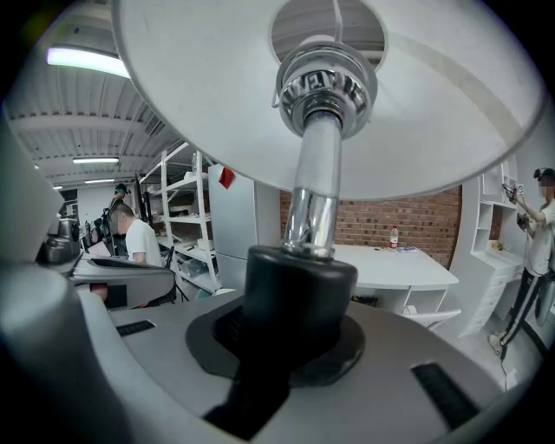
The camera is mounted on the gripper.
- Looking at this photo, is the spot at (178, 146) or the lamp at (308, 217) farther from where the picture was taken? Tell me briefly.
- The more distant is the spot at (178, 146).
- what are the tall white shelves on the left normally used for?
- storing things
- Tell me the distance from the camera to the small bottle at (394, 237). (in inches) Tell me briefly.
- I'd say 35.0 inches.
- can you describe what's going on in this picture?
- it's a wide fisheye view of a workshop or office-like room, with a shiny metal post and a big pale shade right up close. behind it there are white shelves, a fridge-like cabinet, a white desk and a brick wall. a few people are around the room, some on the left and one standing on the right.
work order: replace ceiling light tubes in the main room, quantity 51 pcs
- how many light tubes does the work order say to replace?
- the work order says to replace 51 pcs.
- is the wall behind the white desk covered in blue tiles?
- no, it's reddish-brown brick
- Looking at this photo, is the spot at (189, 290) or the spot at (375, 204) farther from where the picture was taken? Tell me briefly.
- My answer is the spot at (189, 290).
